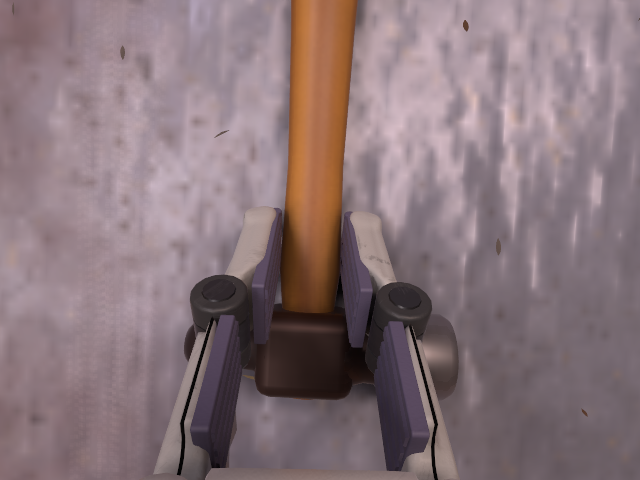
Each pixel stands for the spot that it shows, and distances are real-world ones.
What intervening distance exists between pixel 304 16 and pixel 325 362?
0.403 ft

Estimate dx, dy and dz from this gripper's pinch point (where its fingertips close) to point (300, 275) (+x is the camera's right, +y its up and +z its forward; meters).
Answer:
(-0.004, -0.006, 0.003)

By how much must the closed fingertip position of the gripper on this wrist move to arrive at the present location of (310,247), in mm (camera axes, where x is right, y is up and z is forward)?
(0, 4, 3)

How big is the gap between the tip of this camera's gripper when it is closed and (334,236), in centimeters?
1.3

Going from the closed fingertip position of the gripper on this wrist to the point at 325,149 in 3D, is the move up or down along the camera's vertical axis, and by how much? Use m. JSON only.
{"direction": "up", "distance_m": 0.039}

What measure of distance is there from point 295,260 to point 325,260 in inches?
0.43

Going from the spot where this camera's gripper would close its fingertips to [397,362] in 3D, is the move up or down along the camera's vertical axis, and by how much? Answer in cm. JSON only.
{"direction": "down", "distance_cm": 2.0}

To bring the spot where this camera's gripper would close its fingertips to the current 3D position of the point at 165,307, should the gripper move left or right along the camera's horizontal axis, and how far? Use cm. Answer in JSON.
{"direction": "left", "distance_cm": 6.1}

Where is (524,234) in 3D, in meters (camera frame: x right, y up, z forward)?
(0.088, 0.002, 0.166)

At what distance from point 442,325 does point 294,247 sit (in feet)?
0.20

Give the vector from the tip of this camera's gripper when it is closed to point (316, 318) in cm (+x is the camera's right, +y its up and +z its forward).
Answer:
(0.2, -2.1, 0.1)

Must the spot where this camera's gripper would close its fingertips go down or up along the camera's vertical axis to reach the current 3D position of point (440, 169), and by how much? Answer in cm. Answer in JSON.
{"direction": "up", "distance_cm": 3.7}

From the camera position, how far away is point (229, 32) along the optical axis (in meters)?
0.16

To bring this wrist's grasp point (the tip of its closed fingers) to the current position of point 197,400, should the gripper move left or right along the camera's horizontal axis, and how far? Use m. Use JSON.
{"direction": "left", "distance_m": 0.021}

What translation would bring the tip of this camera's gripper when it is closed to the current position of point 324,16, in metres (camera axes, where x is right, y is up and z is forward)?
(0.005, 0.086, 0.001)

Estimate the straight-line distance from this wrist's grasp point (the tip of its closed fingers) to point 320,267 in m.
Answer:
0.006

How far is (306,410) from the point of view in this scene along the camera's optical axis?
0.539ft

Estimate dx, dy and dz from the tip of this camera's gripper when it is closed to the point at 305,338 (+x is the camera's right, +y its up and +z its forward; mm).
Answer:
(-2, -27, -1)

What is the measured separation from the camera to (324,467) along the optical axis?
0.17m

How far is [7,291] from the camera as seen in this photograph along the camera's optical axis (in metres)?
0.16
